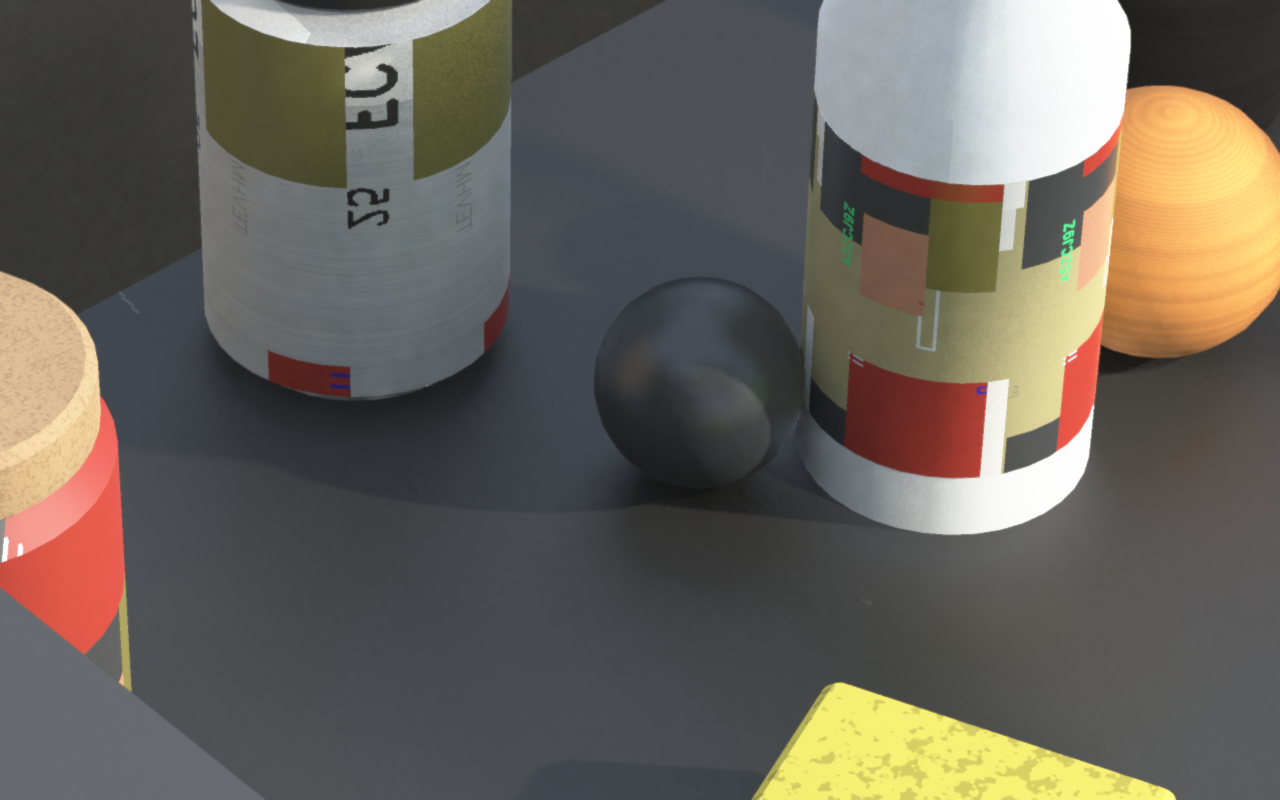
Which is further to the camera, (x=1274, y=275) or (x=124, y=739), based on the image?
(x=1274, y=275)

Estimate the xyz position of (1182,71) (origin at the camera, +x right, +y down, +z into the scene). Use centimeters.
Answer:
(11.8, -7.1, 112.3)

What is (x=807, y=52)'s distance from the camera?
1170 millimetres

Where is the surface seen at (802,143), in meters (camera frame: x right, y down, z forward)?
(0.036, -0.057, 1.144)

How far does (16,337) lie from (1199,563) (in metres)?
0.262

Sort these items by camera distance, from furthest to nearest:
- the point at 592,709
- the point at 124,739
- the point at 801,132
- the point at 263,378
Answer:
the point at 801,132 > the point at 263,378 > the point at 592,709 > the point at 124,739

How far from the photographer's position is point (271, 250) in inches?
41.11

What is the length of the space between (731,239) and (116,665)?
0.231 m

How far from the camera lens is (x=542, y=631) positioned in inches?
40.10

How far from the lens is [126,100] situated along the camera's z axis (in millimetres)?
1521

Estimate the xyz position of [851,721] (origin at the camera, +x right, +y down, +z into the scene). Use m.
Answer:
(0.039, 0.060, 0.962)

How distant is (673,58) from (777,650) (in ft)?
0.650

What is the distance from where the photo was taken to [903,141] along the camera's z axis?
3.231ft

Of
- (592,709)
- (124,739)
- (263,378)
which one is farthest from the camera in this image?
(263,378)

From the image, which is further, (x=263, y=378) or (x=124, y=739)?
(x=263, y=378)

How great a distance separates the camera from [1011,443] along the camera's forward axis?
1.031m

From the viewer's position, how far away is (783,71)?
116.4cm

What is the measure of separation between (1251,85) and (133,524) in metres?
0.270

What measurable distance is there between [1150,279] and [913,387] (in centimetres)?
6.4

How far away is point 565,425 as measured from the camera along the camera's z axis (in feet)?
3.501

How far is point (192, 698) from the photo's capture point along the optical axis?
3.286 feet

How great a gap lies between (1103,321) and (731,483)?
0.086m
